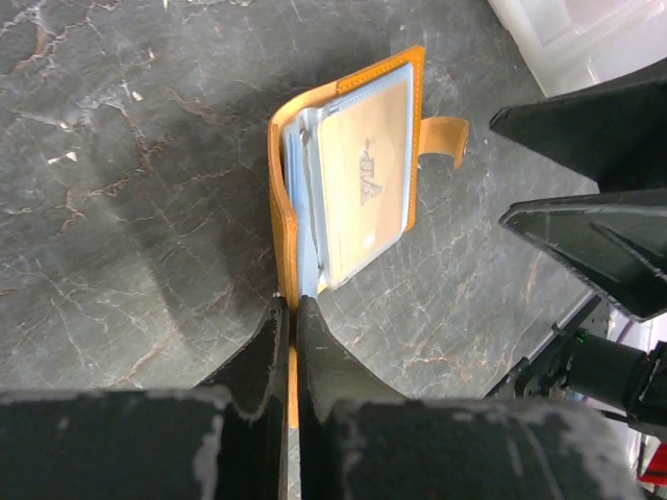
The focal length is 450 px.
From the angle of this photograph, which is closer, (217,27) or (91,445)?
(91,445)

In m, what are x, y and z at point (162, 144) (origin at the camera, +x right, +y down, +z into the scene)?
(-0.065, -0.040, 0.165)

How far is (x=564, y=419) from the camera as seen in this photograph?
0.112 ft

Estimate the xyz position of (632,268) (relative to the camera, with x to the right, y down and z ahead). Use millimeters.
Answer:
(132, 8, 209)

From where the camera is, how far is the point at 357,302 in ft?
0.851

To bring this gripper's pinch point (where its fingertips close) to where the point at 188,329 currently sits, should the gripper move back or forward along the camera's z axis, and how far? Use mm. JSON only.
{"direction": "forward", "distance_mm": 40}

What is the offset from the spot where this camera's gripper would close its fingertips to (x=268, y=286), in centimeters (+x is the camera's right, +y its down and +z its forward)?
(-1.8, -0.1, 6.5)

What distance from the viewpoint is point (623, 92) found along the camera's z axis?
238mm

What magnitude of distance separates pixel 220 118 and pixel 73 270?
8.1 cm

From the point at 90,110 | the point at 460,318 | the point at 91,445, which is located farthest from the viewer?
the point at 460,318

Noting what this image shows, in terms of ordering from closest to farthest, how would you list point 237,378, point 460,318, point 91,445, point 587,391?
point 91,445 < point 237,378 < point 460,318 < point 587,391

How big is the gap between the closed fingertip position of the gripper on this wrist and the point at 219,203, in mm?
64

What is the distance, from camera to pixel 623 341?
0.617m

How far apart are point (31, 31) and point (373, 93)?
125 millimetres

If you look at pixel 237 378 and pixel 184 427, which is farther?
pixel 237 378

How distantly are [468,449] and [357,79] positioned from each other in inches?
6.84

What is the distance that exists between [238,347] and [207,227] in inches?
2.38

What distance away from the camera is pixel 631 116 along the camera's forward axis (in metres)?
0.246

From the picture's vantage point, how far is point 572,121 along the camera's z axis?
0.832 feet

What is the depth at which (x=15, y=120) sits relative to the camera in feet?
0.435

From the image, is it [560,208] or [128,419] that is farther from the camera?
[560,208]

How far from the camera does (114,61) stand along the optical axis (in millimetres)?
148

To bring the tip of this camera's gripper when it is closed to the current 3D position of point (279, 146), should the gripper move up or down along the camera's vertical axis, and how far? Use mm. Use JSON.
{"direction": "up", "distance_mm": 56}

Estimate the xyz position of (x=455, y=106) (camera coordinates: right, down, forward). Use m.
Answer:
(0.075, -0.088, 0.283)

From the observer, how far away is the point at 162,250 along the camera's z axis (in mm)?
174

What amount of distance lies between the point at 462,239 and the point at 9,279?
10.46 inches

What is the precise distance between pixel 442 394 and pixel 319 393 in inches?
11.66
